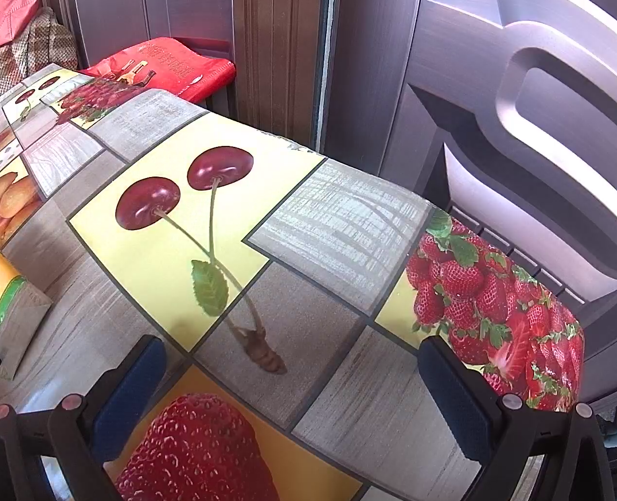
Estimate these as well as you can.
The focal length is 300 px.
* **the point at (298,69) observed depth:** 10.6 inches
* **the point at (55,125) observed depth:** 7.9 inches
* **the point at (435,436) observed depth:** 3.6 inches
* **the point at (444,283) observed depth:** 5.1 inches
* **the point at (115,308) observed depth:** 4.4 inches
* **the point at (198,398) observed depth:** 3.8 inches
